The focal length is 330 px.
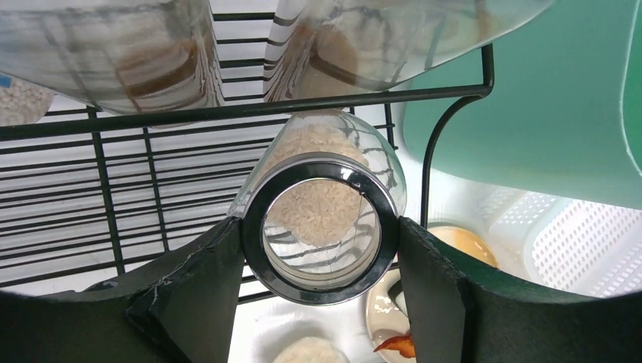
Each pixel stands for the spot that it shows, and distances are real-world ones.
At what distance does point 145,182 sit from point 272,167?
0.885ft

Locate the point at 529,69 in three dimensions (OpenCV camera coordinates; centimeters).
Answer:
(13.7, -7.7, 21.9)

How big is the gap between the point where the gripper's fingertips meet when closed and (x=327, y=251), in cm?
1.2

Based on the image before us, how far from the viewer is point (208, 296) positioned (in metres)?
0.098

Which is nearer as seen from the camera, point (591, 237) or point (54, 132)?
point (54, 132)

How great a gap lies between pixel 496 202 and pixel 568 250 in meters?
0.160

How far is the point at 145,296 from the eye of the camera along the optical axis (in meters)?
0.065

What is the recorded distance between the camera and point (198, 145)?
35.4cm

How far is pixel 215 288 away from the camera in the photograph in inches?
4.10

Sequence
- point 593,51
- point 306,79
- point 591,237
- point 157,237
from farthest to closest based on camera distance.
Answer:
point 591,237
point 157,237
point 593,51
point 306,79

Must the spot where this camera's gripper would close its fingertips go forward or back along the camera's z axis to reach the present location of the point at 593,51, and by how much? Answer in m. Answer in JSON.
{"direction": "forward", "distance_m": 0.027}

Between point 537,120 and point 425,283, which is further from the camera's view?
point 537,120

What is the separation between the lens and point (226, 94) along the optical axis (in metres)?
0.357

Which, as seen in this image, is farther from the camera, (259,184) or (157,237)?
(157,237)

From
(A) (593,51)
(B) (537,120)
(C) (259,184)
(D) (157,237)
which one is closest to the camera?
(C) (259,184)

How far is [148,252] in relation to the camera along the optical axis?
350 mm

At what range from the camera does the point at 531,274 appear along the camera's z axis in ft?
1.171

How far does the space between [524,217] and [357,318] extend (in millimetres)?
245

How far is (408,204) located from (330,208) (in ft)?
1.005

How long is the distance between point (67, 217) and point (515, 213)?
525mm

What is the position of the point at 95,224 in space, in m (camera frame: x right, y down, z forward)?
(-0.237, 0.040, 0.334)

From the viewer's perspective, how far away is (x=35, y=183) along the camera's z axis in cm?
31.8

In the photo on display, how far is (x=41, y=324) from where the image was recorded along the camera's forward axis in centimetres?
4.5

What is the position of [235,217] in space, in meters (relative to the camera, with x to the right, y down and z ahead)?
(-0.038, 0.014, 0.138)

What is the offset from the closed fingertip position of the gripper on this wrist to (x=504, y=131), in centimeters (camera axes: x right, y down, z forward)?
(14.0, -5.9, 10.2)

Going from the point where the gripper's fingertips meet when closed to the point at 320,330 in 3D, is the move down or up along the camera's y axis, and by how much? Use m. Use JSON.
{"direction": "down", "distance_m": 0.164}

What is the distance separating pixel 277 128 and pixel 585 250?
51.1cm
